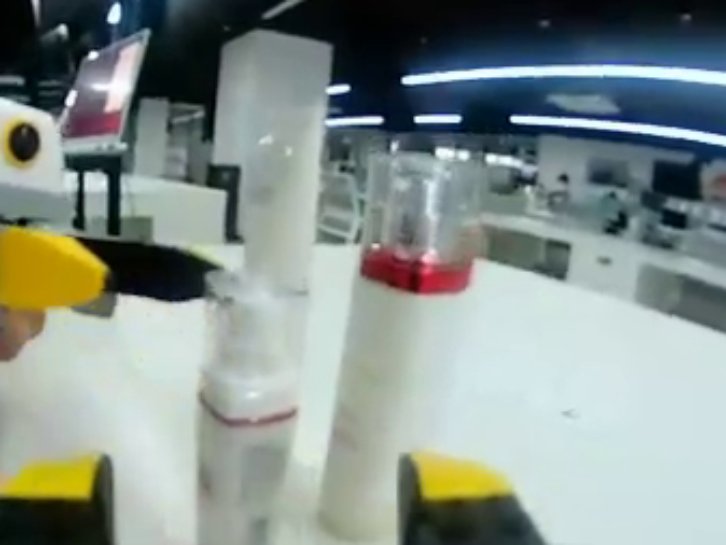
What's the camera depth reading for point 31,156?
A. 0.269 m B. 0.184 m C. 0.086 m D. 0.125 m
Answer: B.
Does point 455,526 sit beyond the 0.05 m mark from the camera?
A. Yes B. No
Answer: A.
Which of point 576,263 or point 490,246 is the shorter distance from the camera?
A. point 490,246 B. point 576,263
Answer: B.
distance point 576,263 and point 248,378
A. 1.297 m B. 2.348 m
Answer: B.
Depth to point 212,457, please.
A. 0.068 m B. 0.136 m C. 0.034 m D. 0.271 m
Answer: B.
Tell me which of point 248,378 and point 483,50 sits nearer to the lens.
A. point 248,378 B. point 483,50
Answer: A.
